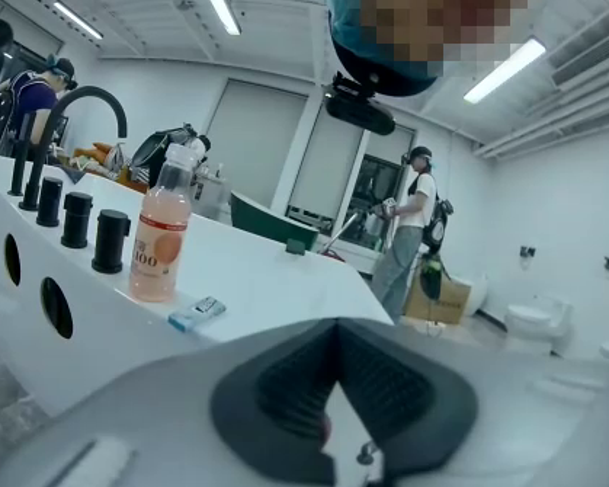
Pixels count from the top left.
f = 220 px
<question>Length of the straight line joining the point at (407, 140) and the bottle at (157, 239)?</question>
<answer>3714 millimetres.</answer>
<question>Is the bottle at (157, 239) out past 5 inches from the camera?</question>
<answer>Yes.</answer>
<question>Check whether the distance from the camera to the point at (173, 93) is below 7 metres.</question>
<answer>Yes.</answer>
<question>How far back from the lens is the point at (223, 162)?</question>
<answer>3221 millimetres.</answer>
